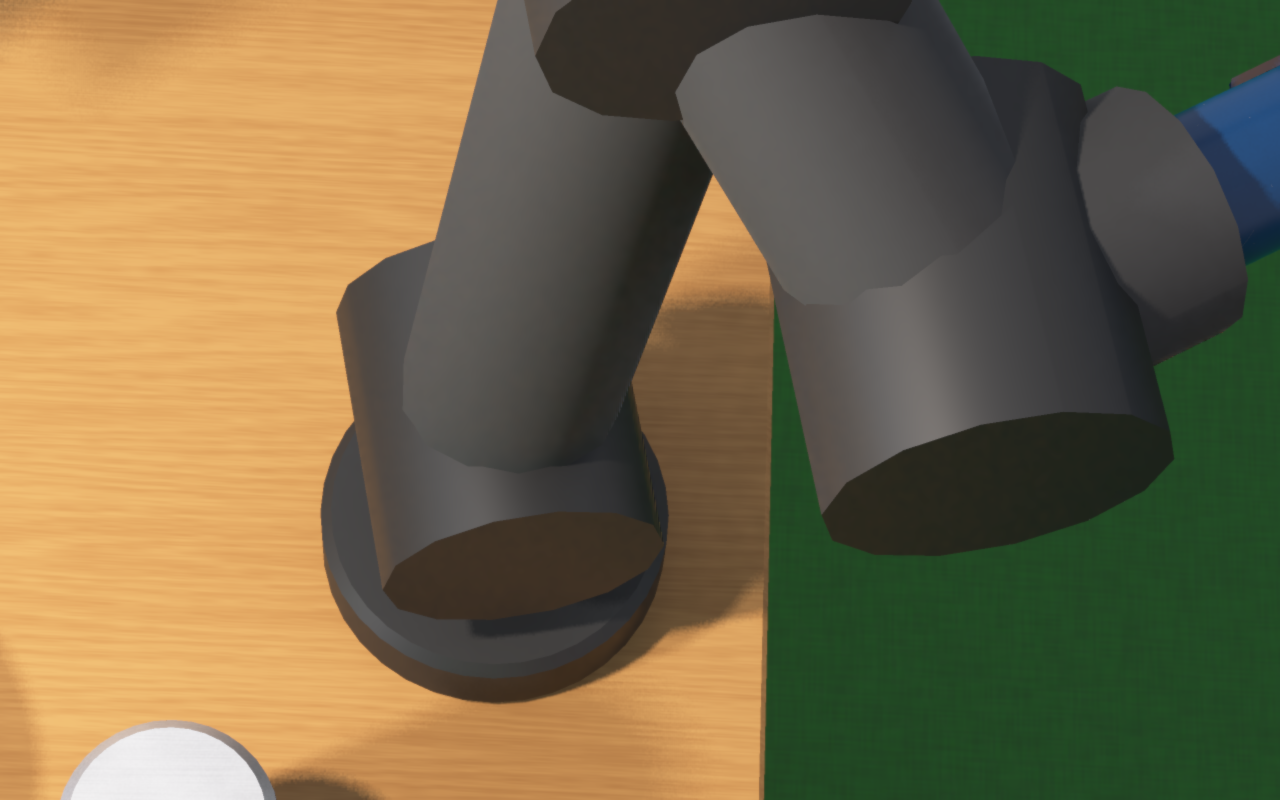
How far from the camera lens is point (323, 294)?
1452 mm

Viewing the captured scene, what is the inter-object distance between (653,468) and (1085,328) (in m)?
0.420

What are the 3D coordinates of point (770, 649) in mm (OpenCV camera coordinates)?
(79, 152, 2299)

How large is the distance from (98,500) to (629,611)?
0.207 meters

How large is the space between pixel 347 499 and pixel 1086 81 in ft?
3.869

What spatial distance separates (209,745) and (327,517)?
0.460ft

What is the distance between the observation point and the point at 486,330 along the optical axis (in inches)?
46.18

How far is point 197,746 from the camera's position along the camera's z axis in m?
1.264

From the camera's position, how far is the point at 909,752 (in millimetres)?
2278

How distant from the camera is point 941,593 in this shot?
7.609 feet

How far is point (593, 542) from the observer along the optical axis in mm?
1283

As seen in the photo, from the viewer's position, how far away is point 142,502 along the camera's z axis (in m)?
1.415

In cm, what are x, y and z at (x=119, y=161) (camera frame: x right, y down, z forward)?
(-20.2, -9.3, 147.0)

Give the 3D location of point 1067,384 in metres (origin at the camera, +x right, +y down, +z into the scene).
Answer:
(0.111, -0.004, 0.980)

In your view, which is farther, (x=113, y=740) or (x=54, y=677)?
(x=54, y=677)

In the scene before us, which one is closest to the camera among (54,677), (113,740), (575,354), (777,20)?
(777,20)

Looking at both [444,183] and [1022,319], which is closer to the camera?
[1022,319]

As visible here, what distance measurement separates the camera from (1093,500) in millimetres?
1042

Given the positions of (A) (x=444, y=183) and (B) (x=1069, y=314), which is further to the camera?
(A) (x=444, y=183)

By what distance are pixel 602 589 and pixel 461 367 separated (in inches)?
5.97

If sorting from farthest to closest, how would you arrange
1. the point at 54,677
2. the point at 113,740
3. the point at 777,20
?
the point at 54,677 > the point at 113,740 > the point at 777,20

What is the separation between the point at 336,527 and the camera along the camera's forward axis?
1.378m

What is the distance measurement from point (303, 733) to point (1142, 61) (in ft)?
4.032
